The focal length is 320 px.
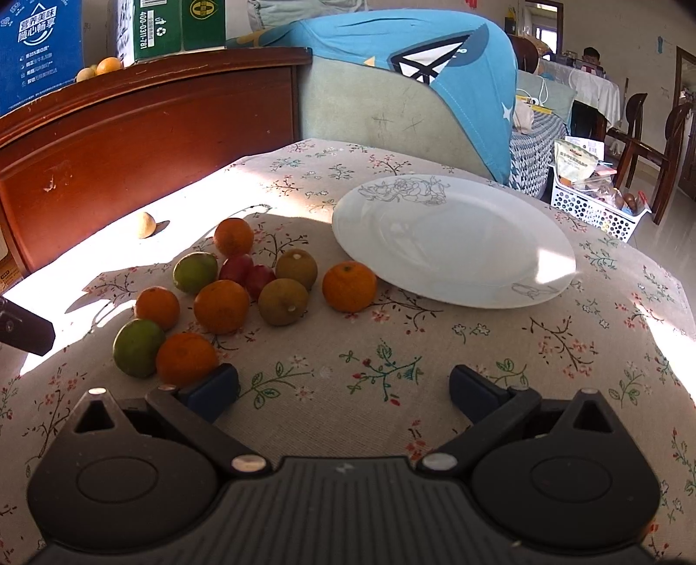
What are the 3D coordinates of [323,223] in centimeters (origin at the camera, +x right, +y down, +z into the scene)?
(-1.7, -6.0, 27.7)

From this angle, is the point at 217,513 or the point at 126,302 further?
the point at 126,302

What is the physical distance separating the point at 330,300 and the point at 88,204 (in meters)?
0.31

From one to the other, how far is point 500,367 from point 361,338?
0.08 meters

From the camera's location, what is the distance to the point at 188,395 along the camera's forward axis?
0.09 meters

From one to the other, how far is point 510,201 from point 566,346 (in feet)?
0.58

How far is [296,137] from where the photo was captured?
49.3 cm

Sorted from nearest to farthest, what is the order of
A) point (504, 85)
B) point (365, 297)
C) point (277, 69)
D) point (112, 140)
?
point (365, 297) < point (112, 140) < point (504, 85) < point (277, 69)

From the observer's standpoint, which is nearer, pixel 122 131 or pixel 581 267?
pixel 581 267

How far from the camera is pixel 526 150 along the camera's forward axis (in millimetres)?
564

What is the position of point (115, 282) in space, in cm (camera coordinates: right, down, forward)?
(-18.5, -0.8, 21.8)

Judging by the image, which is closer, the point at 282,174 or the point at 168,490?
the point at 168,490

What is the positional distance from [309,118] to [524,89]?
5.135ft

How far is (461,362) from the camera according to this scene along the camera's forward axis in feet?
0.54

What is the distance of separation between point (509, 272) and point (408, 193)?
135 millimetres

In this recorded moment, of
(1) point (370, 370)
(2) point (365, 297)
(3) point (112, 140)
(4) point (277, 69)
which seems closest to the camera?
(1) point (370, 370)

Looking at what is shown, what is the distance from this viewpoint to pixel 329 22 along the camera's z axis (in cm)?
35.6

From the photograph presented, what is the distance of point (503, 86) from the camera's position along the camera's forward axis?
29.0cm

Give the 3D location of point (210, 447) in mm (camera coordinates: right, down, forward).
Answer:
(-28, 33, 60)

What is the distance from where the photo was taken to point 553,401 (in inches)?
3.10

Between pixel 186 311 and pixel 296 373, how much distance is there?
0.09 metres

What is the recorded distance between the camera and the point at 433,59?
30.9cm

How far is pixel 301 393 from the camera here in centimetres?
14.9
